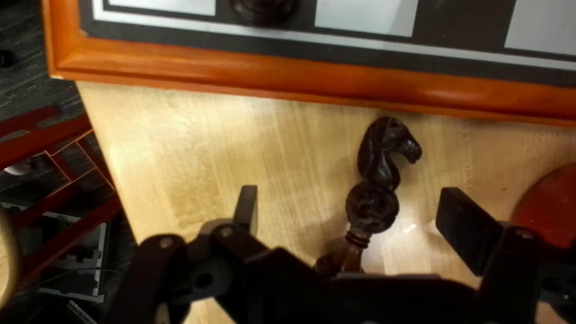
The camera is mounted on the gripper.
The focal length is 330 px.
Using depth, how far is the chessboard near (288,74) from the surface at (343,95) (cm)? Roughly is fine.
3 cm
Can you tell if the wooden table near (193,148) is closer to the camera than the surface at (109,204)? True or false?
true
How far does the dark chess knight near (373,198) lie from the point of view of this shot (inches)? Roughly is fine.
6 in
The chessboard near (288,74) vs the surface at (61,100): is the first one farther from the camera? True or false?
false
